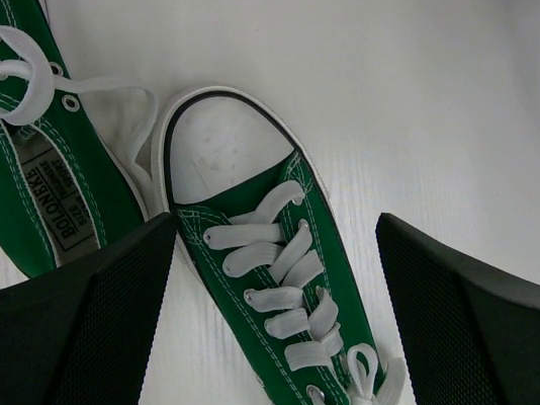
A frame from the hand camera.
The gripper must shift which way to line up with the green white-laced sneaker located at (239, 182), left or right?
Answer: Going by the photo, left.
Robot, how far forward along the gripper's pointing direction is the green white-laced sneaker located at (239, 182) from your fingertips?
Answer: 44 millimetres forward.
